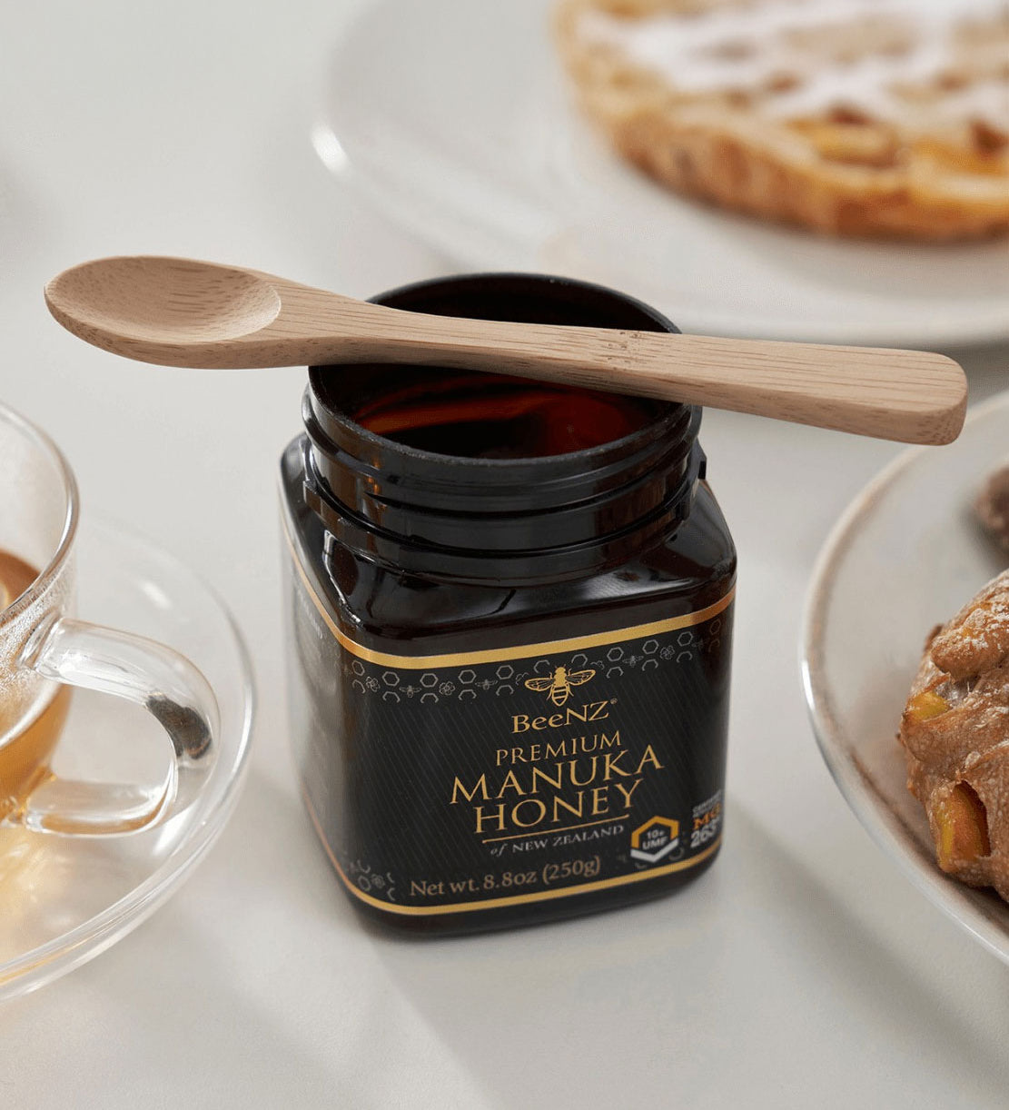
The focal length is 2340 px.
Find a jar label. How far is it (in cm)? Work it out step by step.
Pixel: (512, 759)
Opposite edges: (302, 773), (725, 746)
Apparent span = √((725 − 302)² + (773 − 746)²) = 424 px
Physical span ≈ 6.7 cm
Depth = focal length × physical span / apparent span = 2340 × 6.7 / 424 = 37.0 cm
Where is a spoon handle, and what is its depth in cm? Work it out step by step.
Pixel: (706, 371)
Opposite edges: (373, 332), (964, 403)
Apparent span = √((964 − 373)² + (403 − 332)²) = 595 px
Physical span ≈ 8.9 cm
Depth = focal length × physical span / apparent span = 2340 × 8.9 / 595 = 35.0 cm
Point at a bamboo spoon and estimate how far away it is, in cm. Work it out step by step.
Pixel: (565, 356)
Opposite edges: (45, 296), (964, 403)
Apparent span = √((964 − 45)² + (403 − 296)²) = 925 px
Physical span ≈ 14.0 cm
Depth = focal length × physical span / apparent span = 2340 × 14.0 / 925 = 35.4 cm
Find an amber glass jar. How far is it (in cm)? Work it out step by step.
Pixel: (508, 629)
Opposite edges: (480, 279), (525, 918)
Apparent span = √((525 − 480)² + (918 − 279)²) = 641 px
Physical span ≈ 10.0 cm
Depth = focal length × physical span / apparent span = 2340 × 10.0 / 641 = 36.5 cm
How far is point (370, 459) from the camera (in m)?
0.346
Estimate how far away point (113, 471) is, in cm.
51.3
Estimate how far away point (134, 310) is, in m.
0.360
